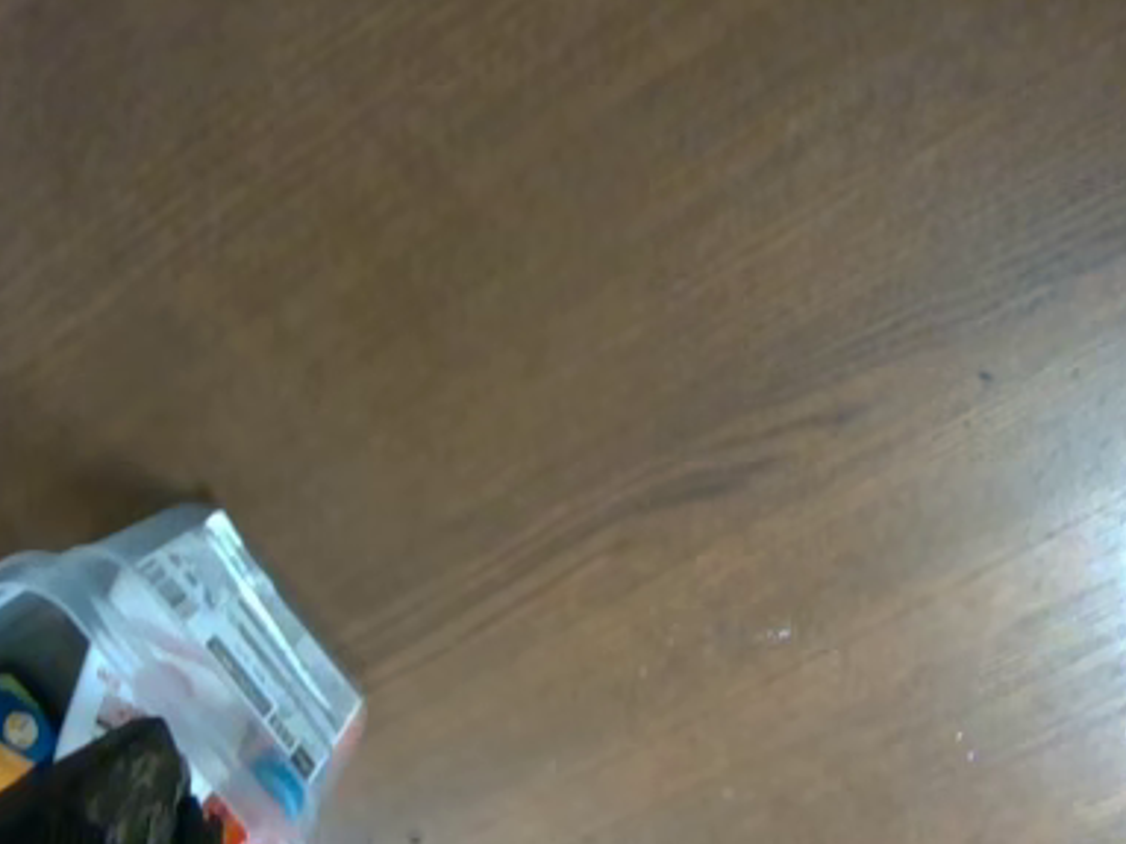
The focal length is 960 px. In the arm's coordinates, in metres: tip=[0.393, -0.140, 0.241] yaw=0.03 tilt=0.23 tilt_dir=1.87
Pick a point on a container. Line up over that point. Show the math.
Container: at (142, 621)
Where the gripper would land: (688, 378)
Error right in the picture ≈ -0.155 m
Error up in the picture ≈ -0.060 m
Picture right, in the arm's axes = (cos(yaw), sin(yaw)) = (cos(0.03), sin(0.03)) = (1.000, 0.030)
Picture up, in the arm's axes = (-sin(yaw), cos(yaw)) = (-0.030, 1.000)
Move = error right * picture right + error up * picture up = -0.155 * (1.000, 0.030) + (-0.060) * (-0.030, 1.000) = (-0.153, -0.065) m
New position = tip + move = (0.393, -0.140) + (-0.153, -0.065) = (0.240, -0.205) m
Length of the move = sqrt((-0.153)^2 + (-0.065)^2) = 0.166 m
Already lined up (within 0.02 m)? 0.166 >= 0.02, so no
